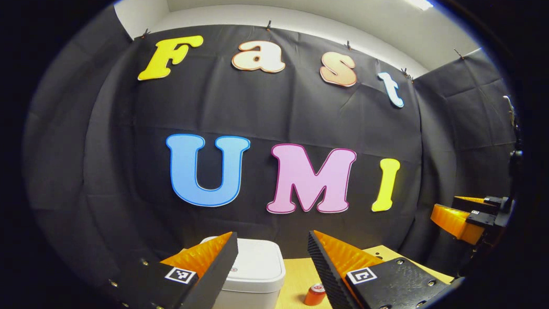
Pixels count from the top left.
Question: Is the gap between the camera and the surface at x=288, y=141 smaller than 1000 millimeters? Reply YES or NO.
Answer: YES

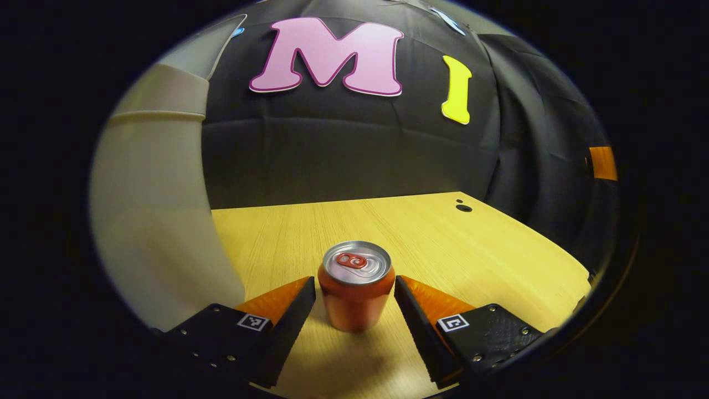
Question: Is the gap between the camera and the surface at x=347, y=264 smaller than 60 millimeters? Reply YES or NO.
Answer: NO

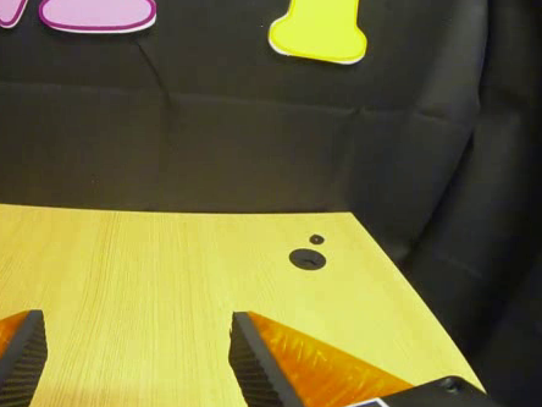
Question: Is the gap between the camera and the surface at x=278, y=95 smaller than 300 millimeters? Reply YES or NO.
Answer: NO

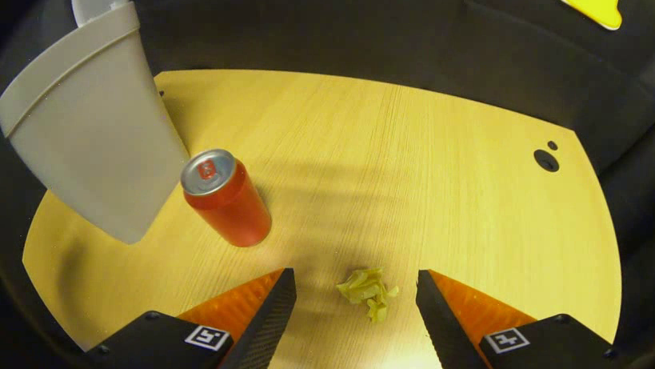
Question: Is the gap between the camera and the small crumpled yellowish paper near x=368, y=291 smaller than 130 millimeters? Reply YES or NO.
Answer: NO

